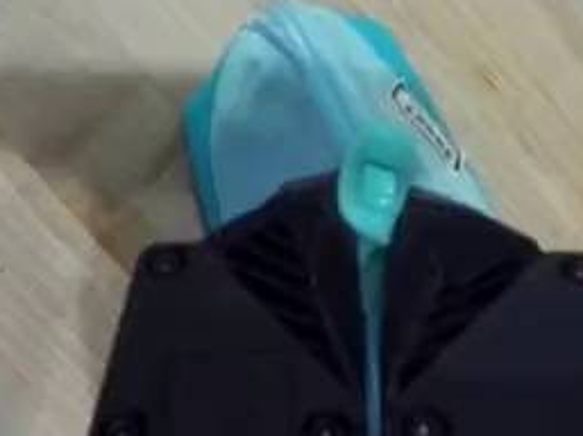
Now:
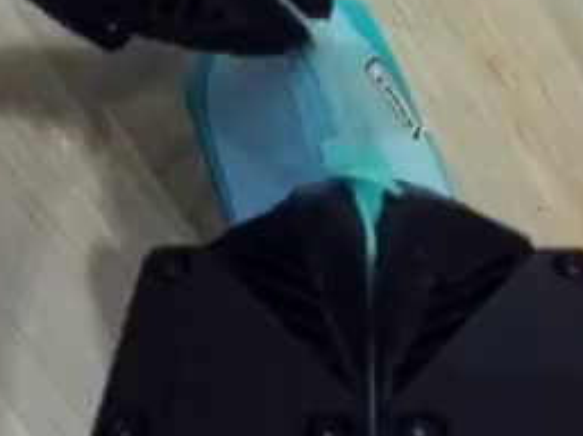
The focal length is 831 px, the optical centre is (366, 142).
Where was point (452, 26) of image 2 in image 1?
[434, 34]
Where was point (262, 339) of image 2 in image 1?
on the gripper
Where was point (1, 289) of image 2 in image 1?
out of view
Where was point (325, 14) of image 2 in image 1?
moved
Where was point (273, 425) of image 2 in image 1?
on the gripper
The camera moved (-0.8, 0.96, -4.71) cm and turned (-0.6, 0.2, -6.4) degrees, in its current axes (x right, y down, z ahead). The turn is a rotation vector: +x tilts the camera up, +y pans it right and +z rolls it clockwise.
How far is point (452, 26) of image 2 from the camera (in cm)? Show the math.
Same point in image 1: (434, 34)
Lens distortion: small
With the camera's turn undone = (434, 34) rotated by (0.6, -0.2, 6.4) degrees = (443, 33)
Parallax in x = 443 - 452 = -9 px, too small to triangulate
Depth ≈ 35.8 cm
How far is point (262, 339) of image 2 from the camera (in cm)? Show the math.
Same point in image 1: it moves with the camera, so can't triangulate
Depth ≈ 14.5 cm
